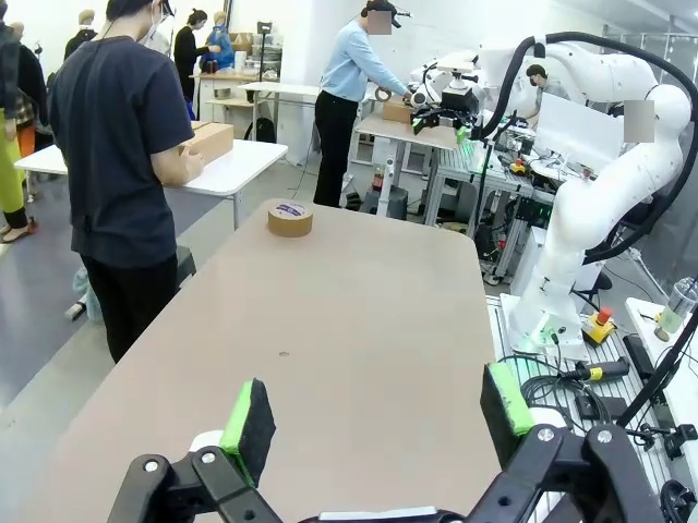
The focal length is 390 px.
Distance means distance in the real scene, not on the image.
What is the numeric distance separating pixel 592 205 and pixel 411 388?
50.7cm

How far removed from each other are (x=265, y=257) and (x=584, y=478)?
0.79 meters

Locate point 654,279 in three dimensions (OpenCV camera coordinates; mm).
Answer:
(2723, 13, 2836)

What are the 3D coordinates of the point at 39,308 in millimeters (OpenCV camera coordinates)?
(-1731, 170, 1679)

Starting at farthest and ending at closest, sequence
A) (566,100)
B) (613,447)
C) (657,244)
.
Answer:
(657,244) → (566,100) → (613,447)

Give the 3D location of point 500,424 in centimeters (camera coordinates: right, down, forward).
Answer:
(5.1, 5.1, 12.4)

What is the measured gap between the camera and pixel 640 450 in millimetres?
637

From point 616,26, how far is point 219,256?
483.9 centimetres

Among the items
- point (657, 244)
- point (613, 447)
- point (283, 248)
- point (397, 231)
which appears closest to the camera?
point (613, 447)

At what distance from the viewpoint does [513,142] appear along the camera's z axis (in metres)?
2.66

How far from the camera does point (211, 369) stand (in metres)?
0.56

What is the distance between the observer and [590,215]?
2.238ft

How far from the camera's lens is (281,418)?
1.677 ft

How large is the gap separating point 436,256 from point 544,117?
1687 mm

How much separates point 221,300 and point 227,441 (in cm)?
62.0

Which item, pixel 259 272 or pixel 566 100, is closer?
pixel 259 272

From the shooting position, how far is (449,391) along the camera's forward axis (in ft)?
1.94

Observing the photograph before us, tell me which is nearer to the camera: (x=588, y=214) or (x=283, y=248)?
(x=588, y=214)

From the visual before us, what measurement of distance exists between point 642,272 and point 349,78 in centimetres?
307.6

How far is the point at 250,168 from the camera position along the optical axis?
4.329 feet

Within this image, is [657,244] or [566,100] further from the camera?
[657,244]

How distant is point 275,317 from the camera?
0.68 metres

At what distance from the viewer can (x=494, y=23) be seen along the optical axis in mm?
3518
